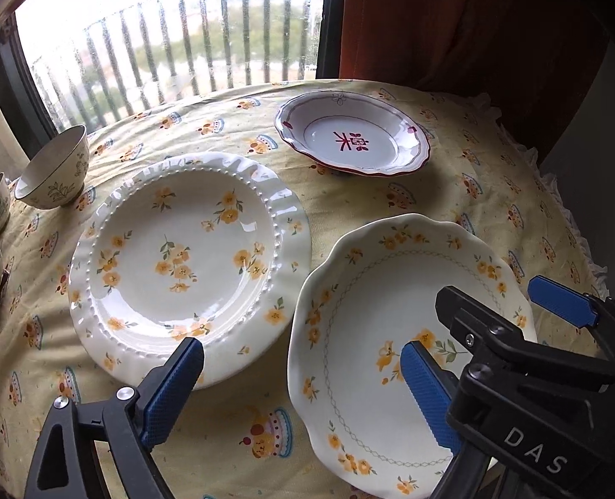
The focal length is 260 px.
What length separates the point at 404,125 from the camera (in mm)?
288

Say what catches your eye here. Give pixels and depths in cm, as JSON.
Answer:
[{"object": "scalloped yellow-flower plate", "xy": [386, 332], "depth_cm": 17.7}, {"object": "red-rimmed plate", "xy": [352, 137], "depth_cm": 29.4}, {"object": "yellow patterned cloth", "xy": [230, 429], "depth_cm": 13.9}]

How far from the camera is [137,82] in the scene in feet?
4.38

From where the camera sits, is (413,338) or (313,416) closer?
(313,416)

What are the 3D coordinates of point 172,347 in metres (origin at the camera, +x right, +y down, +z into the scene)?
(-0.087, 0.062, 0.142)

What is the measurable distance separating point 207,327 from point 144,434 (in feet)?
0.36

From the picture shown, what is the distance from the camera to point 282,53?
1.54 meters

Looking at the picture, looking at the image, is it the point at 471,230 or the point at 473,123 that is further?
the point at 473,123

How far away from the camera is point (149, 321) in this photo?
162 millimetres

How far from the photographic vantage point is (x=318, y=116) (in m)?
0.30

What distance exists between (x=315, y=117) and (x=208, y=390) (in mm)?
318

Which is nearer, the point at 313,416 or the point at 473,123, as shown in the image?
the point at 313,416

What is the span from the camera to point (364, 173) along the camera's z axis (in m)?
0.22

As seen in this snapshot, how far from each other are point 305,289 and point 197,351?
7.6cm

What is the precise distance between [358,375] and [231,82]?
7.009 feet

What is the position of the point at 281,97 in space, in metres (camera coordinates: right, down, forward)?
(-0.039, -0.236, 0.350)

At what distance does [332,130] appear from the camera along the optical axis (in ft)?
0.98

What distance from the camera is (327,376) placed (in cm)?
14.9
